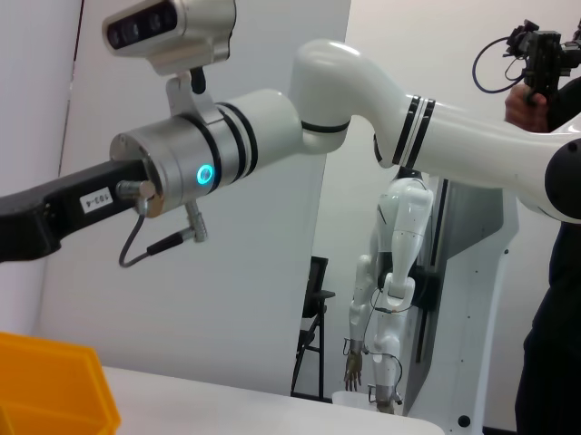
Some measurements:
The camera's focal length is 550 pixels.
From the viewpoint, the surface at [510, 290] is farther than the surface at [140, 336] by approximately 2.0 m.
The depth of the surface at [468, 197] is 2.0 m.
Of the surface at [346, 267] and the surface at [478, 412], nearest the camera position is the surface at [478, 412].
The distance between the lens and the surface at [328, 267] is 2.8 m.
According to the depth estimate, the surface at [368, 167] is 2.8 m from the camera.
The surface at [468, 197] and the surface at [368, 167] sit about 0.8 m from each other.
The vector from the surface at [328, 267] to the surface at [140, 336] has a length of 2.0 m.
